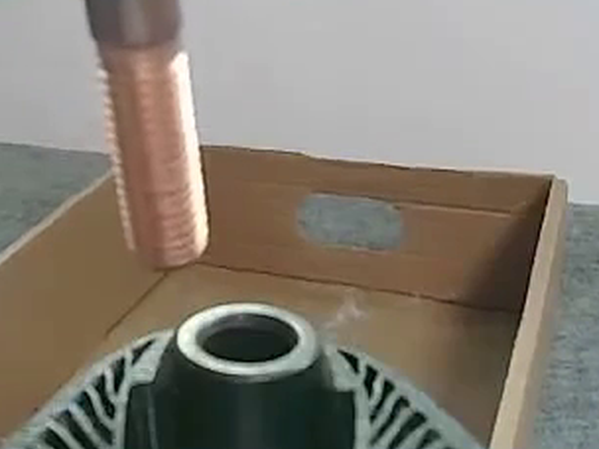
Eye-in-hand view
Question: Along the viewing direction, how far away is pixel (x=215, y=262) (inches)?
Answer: Roughly 17.3in.

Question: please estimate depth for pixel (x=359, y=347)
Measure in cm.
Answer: Roughly 37.6cm.

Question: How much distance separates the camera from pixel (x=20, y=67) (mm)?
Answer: Roughly 565mm.

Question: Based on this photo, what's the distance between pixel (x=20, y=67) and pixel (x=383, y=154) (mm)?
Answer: Roughly 239mm.

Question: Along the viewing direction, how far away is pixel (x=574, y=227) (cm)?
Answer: Roughly 46.5cm.

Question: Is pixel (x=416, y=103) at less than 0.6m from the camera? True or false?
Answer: True.

